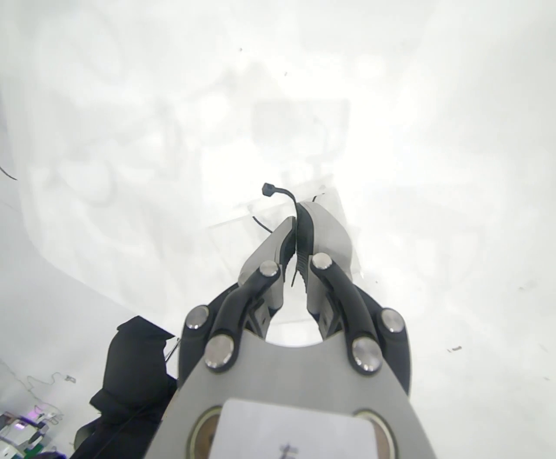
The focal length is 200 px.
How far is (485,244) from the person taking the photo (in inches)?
5.54

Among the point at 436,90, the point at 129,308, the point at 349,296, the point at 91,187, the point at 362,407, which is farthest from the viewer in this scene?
the point at 129,308

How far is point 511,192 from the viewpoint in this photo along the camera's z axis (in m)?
0.126

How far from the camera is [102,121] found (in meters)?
0.166

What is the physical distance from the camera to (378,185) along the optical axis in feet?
0.464

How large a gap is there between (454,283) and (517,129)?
11.4 centimetres

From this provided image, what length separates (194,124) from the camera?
0.152 metres

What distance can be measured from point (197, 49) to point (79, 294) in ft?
7.189

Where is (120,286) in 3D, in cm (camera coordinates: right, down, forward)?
(-21.9, 9.1, 24.4)

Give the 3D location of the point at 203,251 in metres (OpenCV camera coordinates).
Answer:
(-0.093, 0.037, 0.197)

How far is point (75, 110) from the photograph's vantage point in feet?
0.548

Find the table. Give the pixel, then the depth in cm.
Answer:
(412, 129), 12.5 cm

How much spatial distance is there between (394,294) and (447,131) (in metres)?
0.132

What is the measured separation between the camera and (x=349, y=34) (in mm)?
115

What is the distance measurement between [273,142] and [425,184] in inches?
4.46

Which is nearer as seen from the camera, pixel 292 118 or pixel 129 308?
pixel 292 118

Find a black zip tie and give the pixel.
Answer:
[267,189]

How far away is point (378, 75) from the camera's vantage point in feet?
0.390

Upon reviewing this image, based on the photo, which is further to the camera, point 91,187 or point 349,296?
point 91,187
